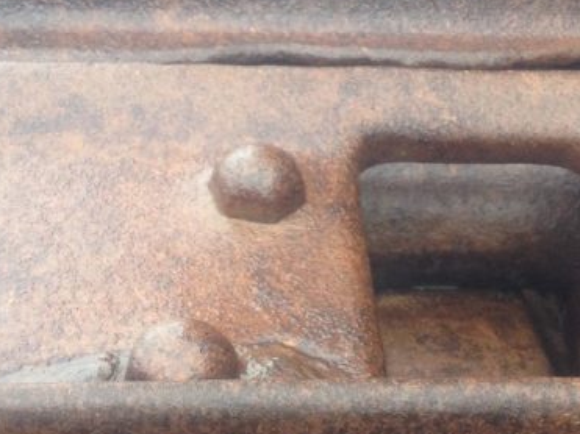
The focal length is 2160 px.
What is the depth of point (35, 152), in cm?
66.0
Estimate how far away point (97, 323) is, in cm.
61.3
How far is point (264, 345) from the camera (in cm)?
61.6
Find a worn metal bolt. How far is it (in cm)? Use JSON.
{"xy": [183, 353], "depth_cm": 59.0}
